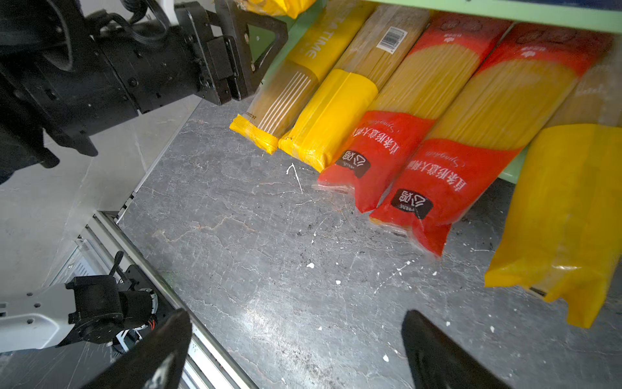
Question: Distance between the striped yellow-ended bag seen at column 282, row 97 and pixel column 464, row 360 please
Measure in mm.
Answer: 306 millimeters

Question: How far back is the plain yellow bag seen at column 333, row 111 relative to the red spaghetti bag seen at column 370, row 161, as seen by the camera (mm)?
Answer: 47 millimeters

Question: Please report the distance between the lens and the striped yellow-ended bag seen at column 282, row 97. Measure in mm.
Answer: 307 millimeters

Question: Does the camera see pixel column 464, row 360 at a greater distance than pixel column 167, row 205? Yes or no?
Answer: no

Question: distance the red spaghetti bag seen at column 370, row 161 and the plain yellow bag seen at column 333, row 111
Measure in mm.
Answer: 87 millimeters

